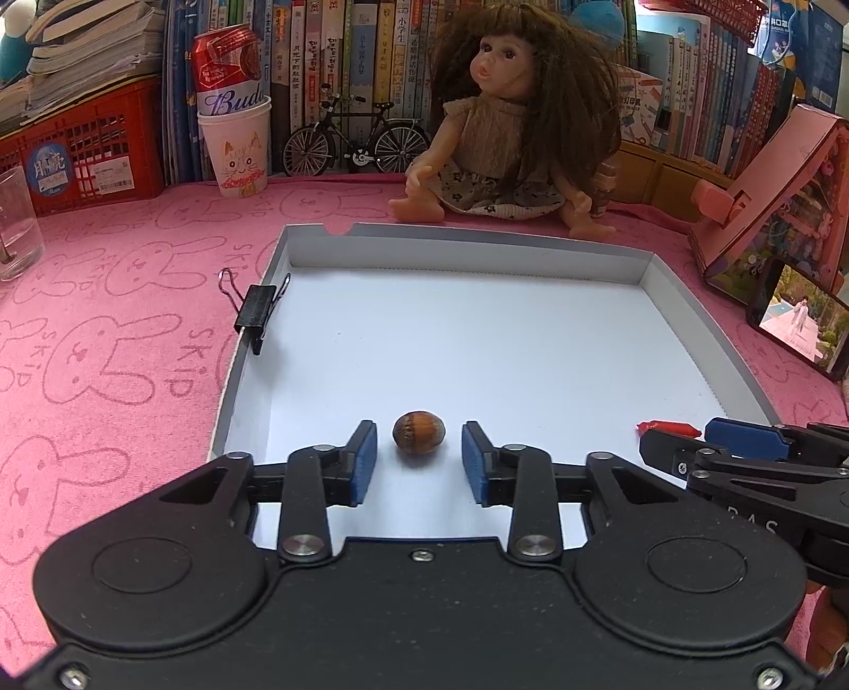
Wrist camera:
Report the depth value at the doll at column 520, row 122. about 12.7 in
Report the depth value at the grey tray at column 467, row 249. about 11.0 in
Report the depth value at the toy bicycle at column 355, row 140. about 16.2 in
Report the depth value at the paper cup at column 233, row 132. about 12.3 in
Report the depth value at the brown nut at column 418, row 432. about 6.5 in
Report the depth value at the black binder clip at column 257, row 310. about 7.3 in
